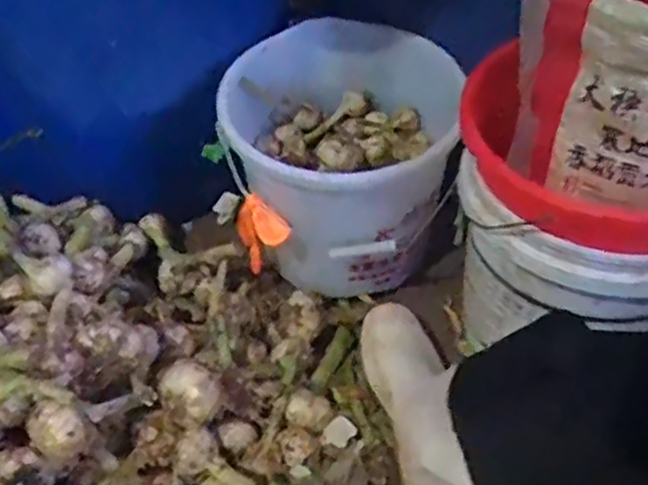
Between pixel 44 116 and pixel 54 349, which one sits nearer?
pixel 54 349

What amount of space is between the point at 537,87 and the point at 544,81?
1.0cm

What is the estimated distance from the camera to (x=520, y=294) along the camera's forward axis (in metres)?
0.650

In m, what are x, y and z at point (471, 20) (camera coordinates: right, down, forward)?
(0.165, -0.248, 0.760)

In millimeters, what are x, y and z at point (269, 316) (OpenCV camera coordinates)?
(-65, 89, 817)

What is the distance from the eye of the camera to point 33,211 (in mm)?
839

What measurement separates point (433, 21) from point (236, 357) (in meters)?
0.454

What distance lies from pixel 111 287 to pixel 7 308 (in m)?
0.121

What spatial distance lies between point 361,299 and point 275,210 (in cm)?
17.2

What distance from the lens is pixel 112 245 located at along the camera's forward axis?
0.835 m

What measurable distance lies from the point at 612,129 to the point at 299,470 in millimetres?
423

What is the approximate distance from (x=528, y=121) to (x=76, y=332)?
45.1 centimetres

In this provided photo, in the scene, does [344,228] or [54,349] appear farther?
[344,228]

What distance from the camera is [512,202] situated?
1.863 feet

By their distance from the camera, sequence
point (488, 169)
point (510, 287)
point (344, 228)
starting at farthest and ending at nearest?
point (344, 228) → point (510, 287) → point (488, 169)

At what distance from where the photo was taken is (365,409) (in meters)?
0.730

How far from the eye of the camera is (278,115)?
84.0cm

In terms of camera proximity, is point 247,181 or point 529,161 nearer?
point 529,161

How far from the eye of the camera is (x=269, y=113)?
33.01 inches

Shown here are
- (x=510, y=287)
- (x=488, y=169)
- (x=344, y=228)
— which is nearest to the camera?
(x=488, y=169)

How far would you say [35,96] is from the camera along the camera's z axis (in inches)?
31.21

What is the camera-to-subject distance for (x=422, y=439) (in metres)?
0.620

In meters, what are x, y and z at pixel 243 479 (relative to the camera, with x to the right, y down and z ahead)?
(-0.073, 0.215, 0.621)
